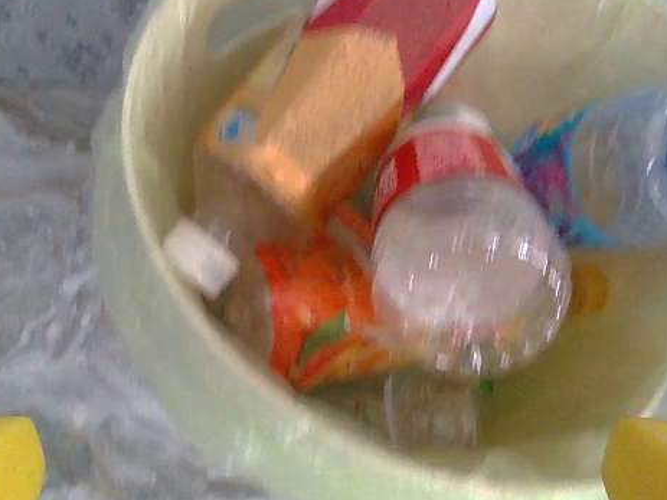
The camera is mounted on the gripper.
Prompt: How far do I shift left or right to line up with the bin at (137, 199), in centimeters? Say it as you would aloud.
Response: Six centimetres to the left

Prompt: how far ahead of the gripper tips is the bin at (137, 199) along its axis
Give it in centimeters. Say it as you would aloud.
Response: Nine centimetres

